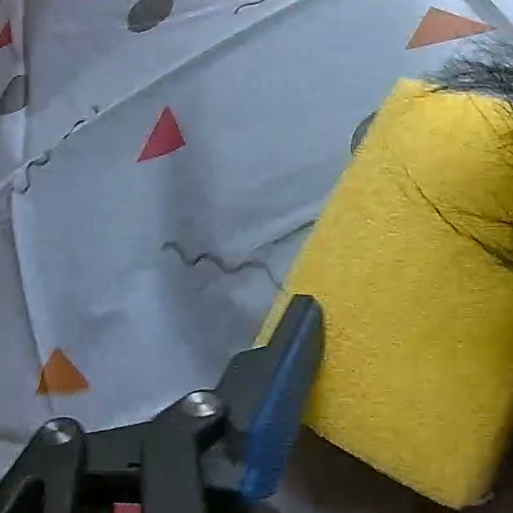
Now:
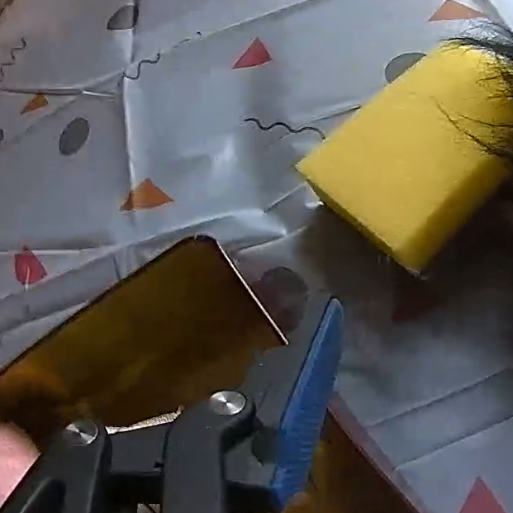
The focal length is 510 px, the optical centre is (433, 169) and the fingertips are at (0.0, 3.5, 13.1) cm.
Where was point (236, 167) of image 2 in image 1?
[161, 328]
